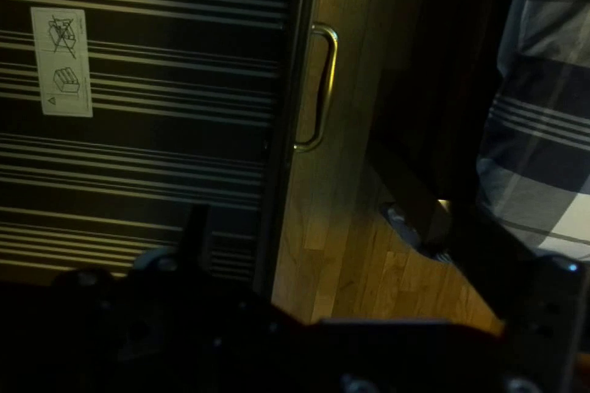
**Let's figure out how wide the paper label is. [inches]**
Approximately 2.0 in.

**What depth would a depth sensor at the camera report for the paper label, in inches?**
I'd say 16.2 in.

**Measure longest side of the paper label. [inches]**
I'd put the paper label at 3.8 in.

